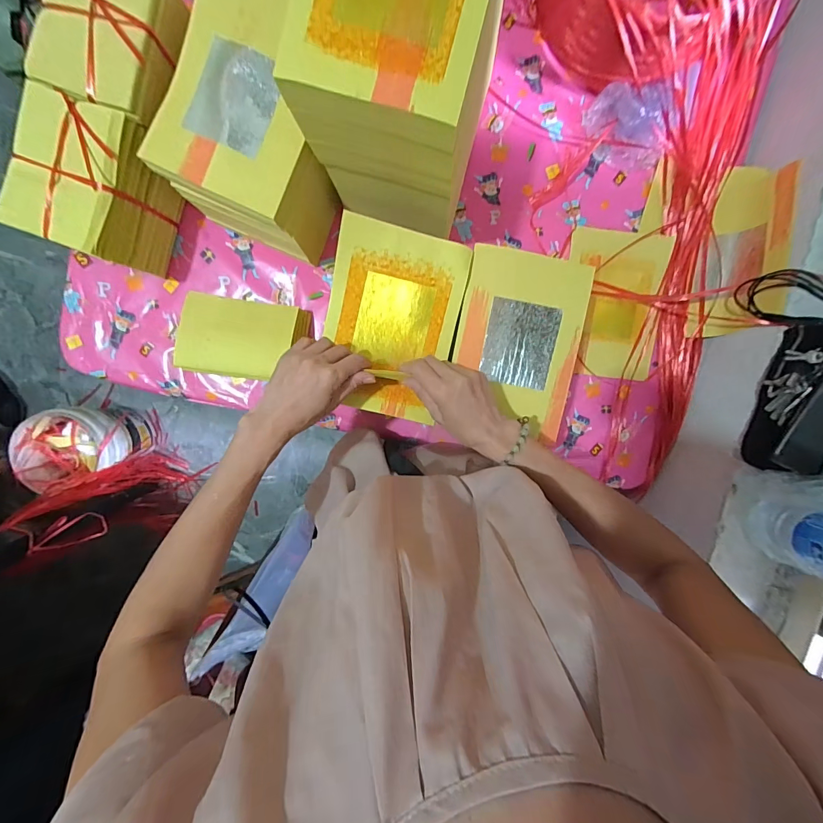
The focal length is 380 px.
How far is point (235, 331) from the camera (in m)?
0.54
